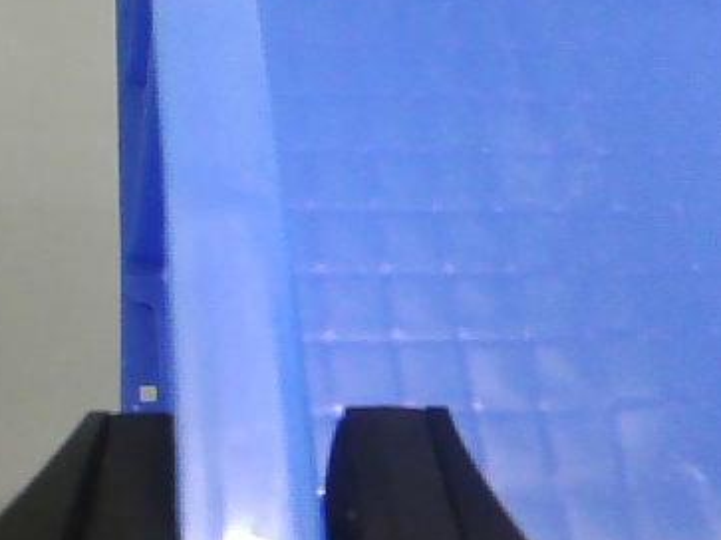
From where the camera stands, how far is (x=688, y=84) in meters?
0.364

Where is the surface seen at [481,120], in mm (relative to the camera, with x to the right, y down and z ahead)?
(42, -52, 340)

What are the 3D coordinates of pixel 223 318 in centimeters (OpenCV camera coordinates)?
(-1.4, 0.5, 9.9)

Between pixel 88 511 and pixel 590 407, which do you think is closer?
pixel 88 511

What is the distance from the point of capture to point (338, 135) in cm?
32.3

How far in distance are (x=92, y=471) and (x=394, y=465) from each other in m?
0.031

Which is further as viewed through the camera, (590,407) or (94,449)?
(590,407)

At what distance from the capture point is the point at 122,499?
0.322 ft

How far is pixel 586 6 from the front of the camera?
1.204 feet

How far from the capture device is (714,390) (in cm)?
31.8

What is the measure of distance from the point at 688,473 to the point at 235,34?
23.5cm

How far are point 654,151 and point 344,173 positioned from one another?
0.111 metres

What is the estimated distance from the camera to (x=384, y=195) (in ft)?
1.043

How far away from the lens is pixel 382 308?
300 mm

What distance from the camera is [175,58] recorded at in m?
0.110

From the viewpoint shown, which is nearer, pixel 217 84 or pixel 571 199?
pixel 217 84

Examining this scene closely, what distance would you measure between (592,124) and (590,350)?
0.277 feet

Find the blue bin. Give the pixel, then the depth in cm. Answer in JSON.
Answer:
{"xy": [531, 253], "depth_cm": 32.2}
